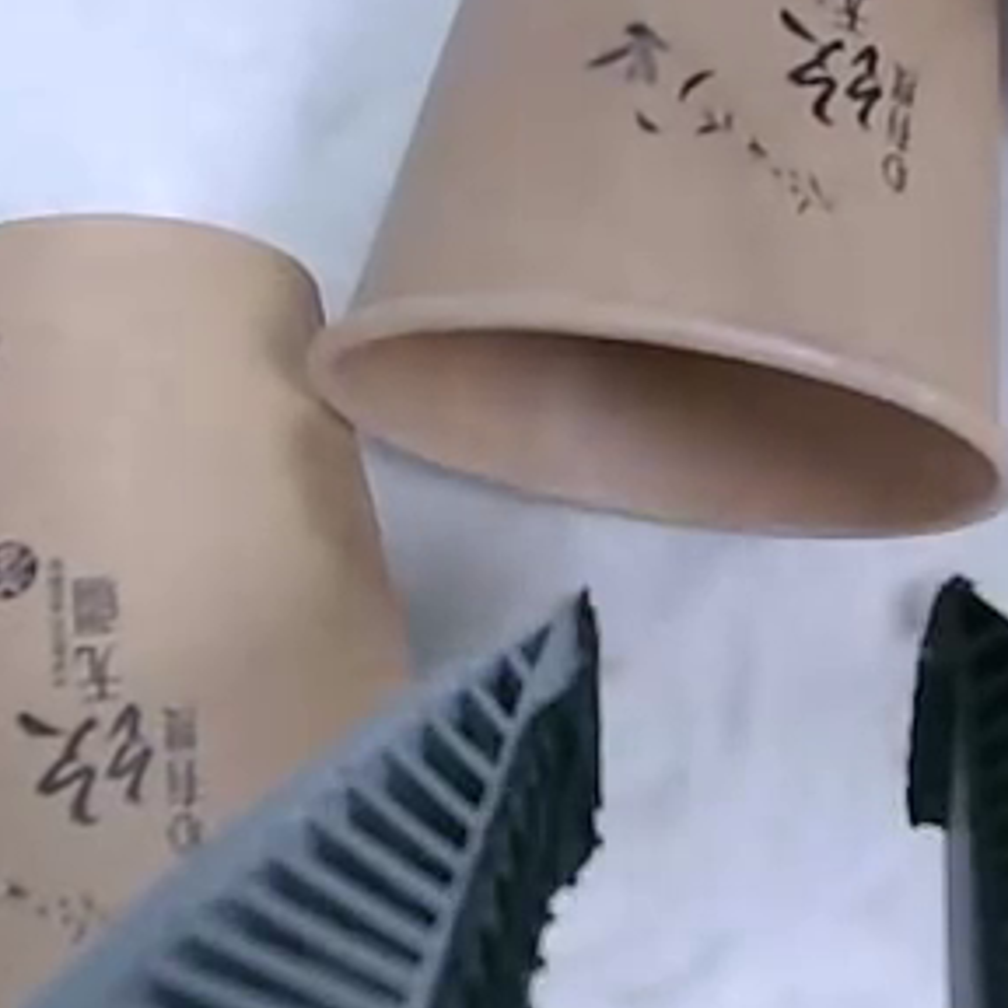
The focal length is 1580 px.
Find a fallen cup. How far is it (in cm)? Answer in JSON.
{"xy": [691, 124], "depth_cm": 13.9}
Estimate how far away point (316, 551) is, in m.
0.163
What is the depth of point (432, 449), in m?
0.186
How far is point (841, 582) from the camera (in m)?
0.195
